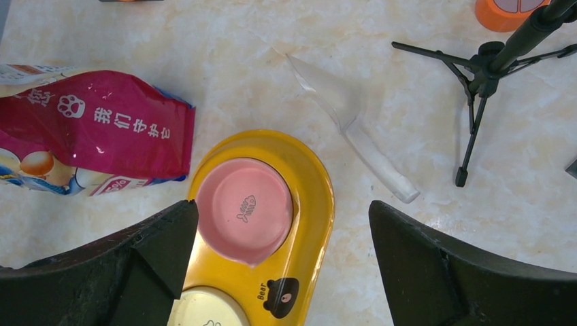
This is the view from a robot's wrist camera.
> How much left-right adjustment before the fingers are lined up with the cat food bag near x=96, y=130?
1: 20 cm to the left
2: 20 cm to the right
1
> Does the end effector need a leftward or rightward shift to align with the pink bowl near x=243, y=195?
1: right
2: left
2
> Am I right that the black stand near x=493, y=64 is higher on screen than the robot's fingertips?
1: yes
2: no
1
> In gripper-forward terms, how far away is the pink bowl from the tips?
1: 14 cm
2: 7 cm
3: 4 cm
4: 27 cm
1
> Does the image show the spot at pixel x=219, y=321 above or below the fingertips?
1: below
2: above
1
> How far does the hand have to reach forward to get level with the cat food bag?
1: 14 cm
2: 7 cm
1
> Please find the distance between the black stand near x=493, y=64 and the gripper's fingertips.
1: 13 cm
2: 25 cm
2
